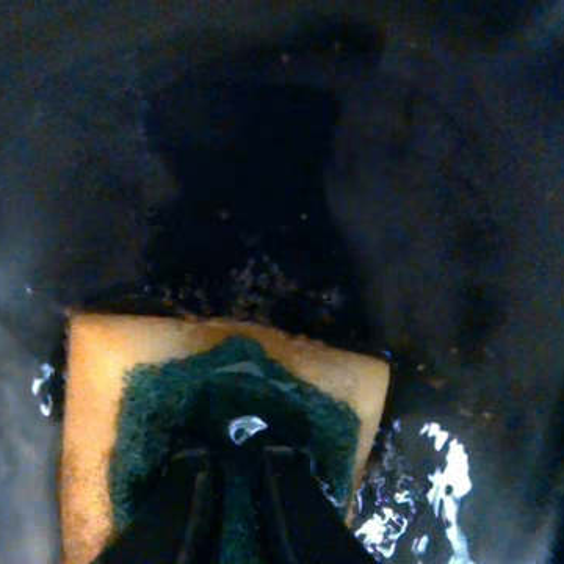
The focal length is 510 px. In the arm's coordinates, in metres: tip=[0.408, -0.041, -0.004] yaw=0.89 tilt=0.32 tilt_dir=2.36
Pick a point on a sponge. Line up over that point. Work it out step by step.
Sponge: pixel (102, 423)
Spot straight below the gripper: (234, 462)
Offset right in the picture ≈ -0.021 m
Offset up in the picture ≈ 0.012 m
Picture right, in the arm's axes = (cos(yaw), sin(yaw)) = (cos(0.89), sin(0.89)) = (0.629, 0.777)
Picture up, in the arm's axes = (-sin(yaw), cos(yaw)) = (-0.777, 0.629)
Move = offset right · picture right + offset up · picture up = -0.021 · (0.629, 0.777) + 0.012 · (-0.777, 0.629) = (-0.023, -0.009) m
Target = tip + move = (0.408, -0.041) + (-0.023, -0.009) = (0.385, -0.050) m
Distance to move = √((-0.023)² + (-0.009)²) = 0.025 m
Lined up before moving (within 0.02 m)? 0.025 ≥ 0.02, so no
